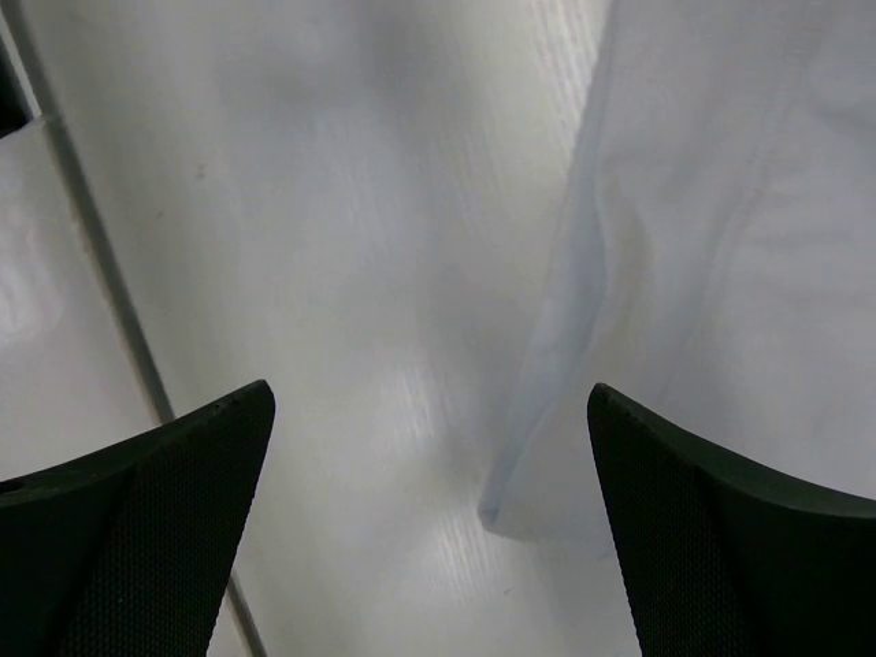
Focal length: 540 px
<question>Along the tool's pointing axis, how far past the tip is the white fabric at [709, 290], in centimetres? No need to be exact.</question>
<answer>9 cm</answer>
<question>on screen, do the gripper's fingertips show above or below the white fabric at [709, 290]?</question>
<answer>below</answer>
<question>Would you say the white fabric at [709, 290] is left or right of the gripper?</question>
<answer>right</answer>
